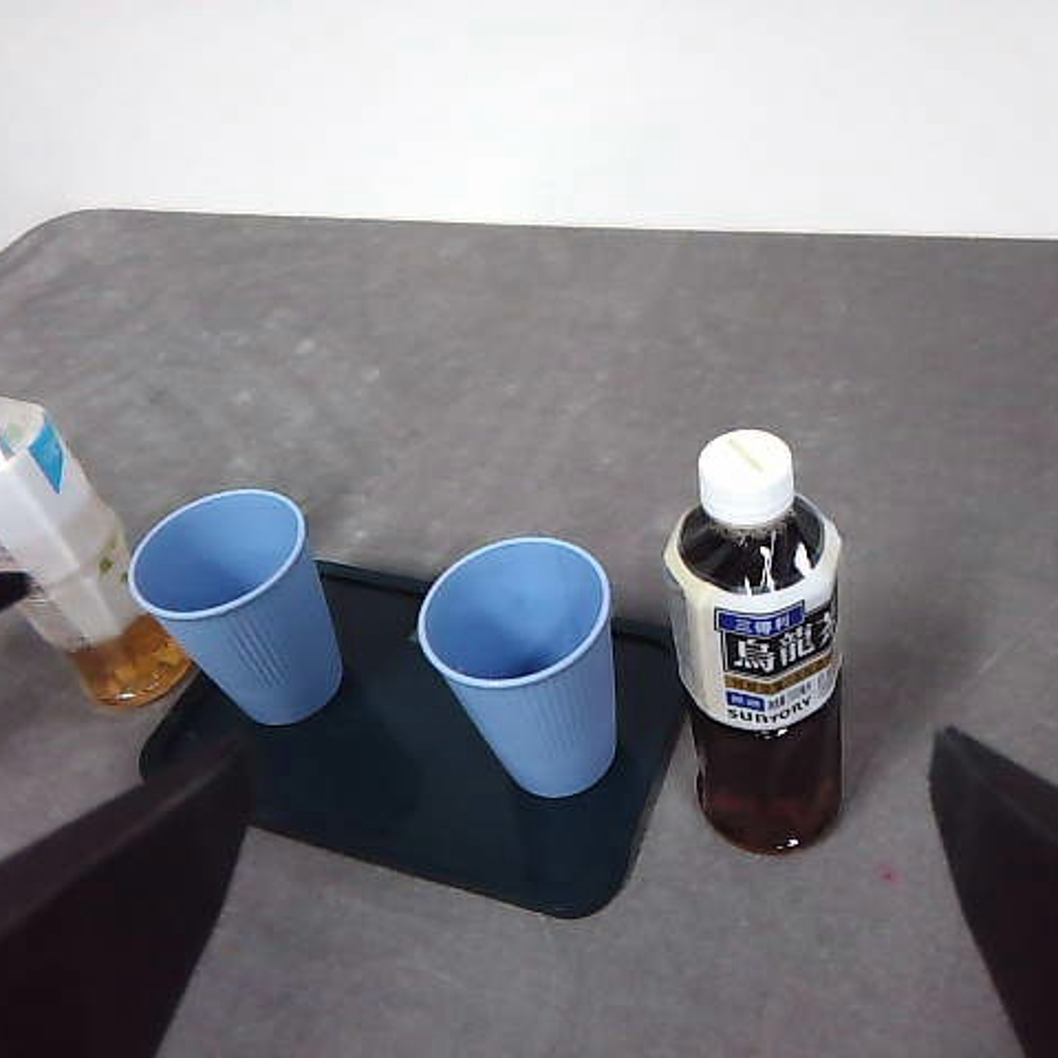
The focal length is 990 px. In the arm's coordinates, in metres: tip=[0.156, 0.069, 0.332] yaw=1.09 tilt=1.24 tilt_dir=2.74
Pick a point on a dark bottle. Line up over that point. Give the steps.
Dark bottle: at (754, 640)
Where the gripper would land: below the image
Gap right in the image ≈ 0.025 m
Gap up in the image ≈ 0.156 m
Image right, in the arm's axes = (cos(yaw), sin(yaw)) = (cos(1.09), sin(1.09)) = (0.462, 0.887)
Image up, in the arm's axes = (-sin(yaw), cos(yaw)) = (-0.887, 0.462)
Move = gap right × image right + gap up × image up = 0.025 × (0.462, 0.887) + 0.156 × (-0.887, 0.462) = (-0.127, 0.094) m
Goal = tip + move = (0.156, 0.069) + (-0.127, 0.094) = (0.029, 0.163) m
Distance to move = √((-0.127)² + 0.094²) = 0.158 m
Already lined up (within 0.02 m)? 0.158 ≥ 0.02, so no
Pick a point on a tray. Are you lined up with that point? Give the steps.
Tray: at (422, 805)
Where the gripper would land: below the image
Gap right in the image ≈ -0.144 m
Gap up in the image ≈ 0.201 m
Image right, in the arm's axes = (cos(yaw), sin(yaw)) = (cos(1.09), sin(1.09)) = (0.462, 0.887)
Image up, in the arm's axes = (-sin(yaw), cos(yaw)) = (-0.887, 0.462)
Move = gap right × image right + gap up × image up = -0.144 × (0.462, 0.887) + 0.201 × (-0.887, 0.462) = (-0.245, -0.035) m
Goal = tip + move = (0.156, 0.069) + (-0.245, -0.035) = (-0.089, 0.034) m
Distance to move = √((-0.245)² + (-0.035)²) = 0.247 m
Lined up (within 0.02 m)? 0.247 ≥ 0.02, so no
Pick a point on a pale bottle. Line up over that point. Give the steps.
Pale bottle: at (34, 541)
Where the gripper would land: below the image
Gap right in the image ≈ -0.298 m
Gap up in the image ≈ 0.273 m
Image right, in the arm's axes = (cos(yaw), sin(yaw)) = (cos(1.09), sin(1.09)) = (0.462, 0.887)
Image up, in the arm's axes = (-sin(yaw), cos(yaw)) = (-0.887, 0.462)
Move = gap right × image right + gap up × image up = -0.298 × (0.462, 0.887) + 0.273 × (-0.887, 0.462) = (-0.380, -0.138) m
Goal = tip + move = (0.156, 0.069) + (-0.380, -0.138) = (-0.224, -0.069) m
Distance to move = √((-0.380)² + (-0.138)²) = 0.404 m
Already lined up (within 0.02 m)? 0.404 ≥ 0.02, so no
